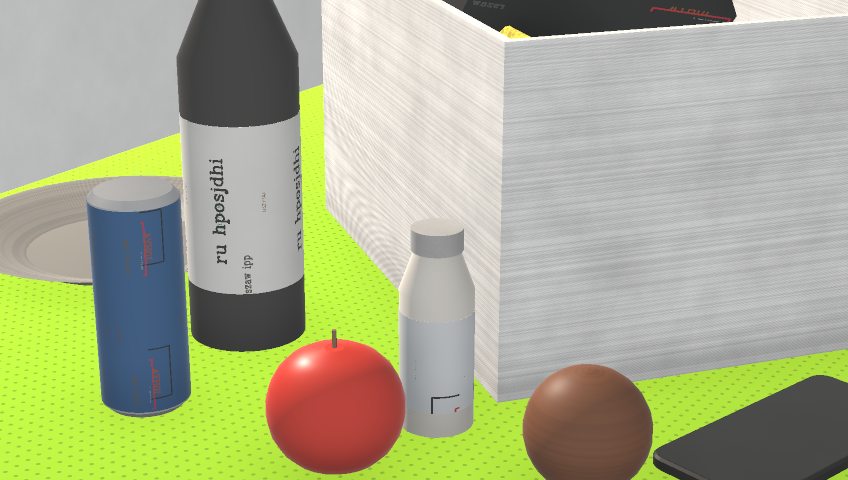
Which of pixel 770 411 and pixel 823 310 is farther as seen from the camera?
pixel 823 310

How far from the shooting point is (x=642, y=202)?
2.996ft

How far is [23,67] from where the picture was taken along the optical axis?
136.6 cm

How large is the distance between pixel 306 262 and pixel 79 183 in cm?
23.2

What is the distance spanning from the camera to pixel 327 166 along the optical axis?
124.3 cm

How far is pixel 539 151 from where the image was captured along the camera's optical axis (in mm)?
879

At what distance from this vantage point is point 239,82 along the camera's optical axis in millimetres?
934

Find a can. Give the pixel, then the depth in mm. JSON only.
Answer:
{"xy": [139, 295], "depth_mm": 876}

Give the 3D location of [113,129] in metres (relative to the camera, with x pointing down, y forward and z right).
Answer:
(-0.106, 1.476, -0.297)

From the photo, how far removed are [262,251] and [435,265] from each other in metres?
0.162

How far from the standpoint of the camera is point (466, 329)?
0.868m

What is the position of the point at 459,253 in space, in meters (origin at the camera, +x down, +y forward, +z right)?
(0.008, 0.858, 0.020)

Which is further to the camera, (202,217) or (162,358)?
(202,217)

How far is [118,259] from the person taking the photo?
34.20 inches

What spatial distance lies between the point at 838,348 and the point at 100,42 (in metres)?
0.764

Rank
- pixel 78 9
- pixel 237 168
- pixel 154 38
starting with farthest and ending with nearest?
pixel 154 38
pixel 78 9
pixel 237 168

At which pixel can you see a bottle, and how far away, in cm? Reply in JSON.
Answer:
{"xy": [437, 331], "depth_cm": 86.0}

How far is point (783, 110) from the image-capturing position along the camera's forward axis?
0.924 metres

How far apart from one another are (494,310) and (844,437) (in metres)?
0.211
